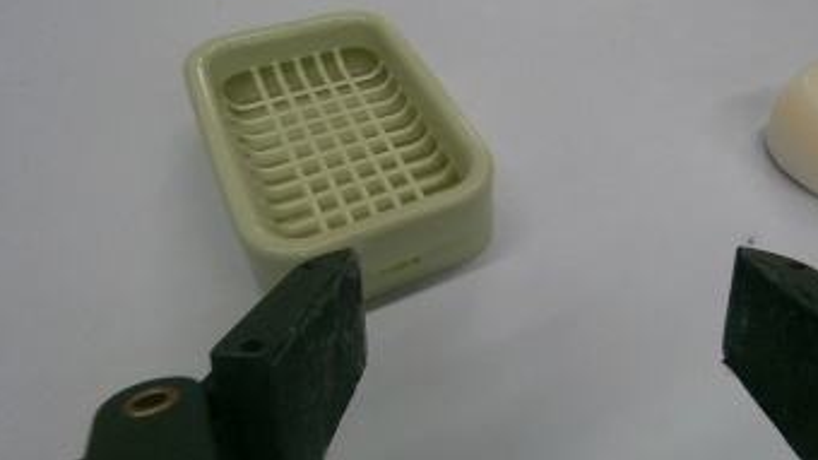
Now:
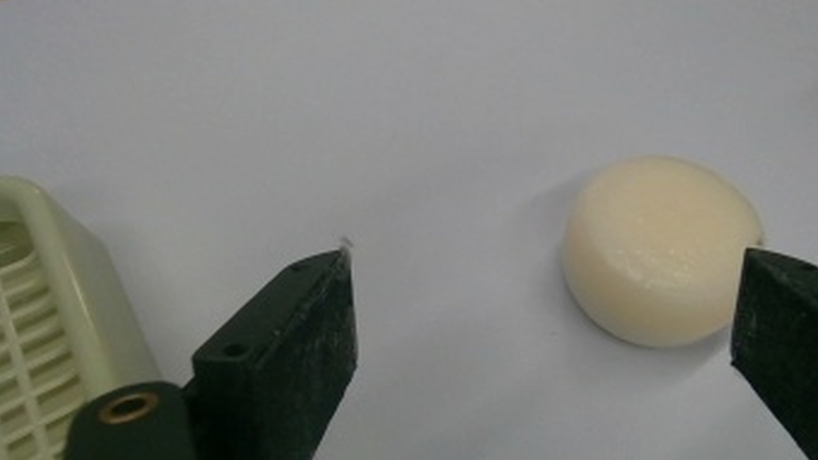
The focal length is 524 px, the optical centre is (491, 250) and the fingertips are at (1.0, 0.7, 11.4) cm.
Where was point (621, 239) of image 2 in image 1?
out of view
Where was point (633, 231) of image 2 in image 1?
out of view
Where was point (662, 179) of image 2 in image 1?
out of view
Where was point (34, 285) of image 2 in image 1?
[381, 90]
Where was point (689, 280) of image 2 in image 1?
out of view
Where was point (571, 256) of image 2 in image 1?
[782, 129]
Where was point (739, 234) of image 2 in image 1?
out of view
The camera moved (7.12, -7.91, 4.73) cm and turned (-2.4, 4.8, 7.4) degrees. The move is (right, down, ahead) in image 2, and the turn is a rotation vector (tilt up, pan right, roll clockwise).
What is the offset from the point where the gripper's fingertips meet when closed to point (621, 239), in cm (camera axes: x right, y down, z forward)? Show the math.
In image 1: out of view, so can't triangulate
Depth by eye ≈ 16.6 cm
Right of the camera = (x − centre x) × depth / focal length = (621 − 491) × 16.6 / 524 = 4.1 cm
Down from the camera = (y − centre y) × depth / focal length = (239 − 250) × 16.6 / 524 = -0.3 cm
Offset = (right, down, depth) − fingertips = (4.1, -0.3, 16.6) − (1.0, 0.7, 11.4) = (3.1, -1.0, 5.2) cm
Is that point where the fingertips would close? no
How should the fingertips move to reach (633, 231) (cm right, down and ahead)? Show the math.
In image 1: out of view, so can't triangulate
Depth by eye ≈ 16.8 cm
Right of the camera = (x − centre x) × depth / focal length = (633 − 491) × 16.8 / 524 = 4.6 cm
Down from the camera = (y − centre y) × depth / focal length = (231 − 250) × 16.8 / 524 = -0.6 cm
Offset = (right, down, depth) − fingertips = (4.6, -0.6, 16.8) − (1.0, 0.7, 11.4) = (3.6, -1.3, 5.4) cm
Is that point where the fingertips would close? no
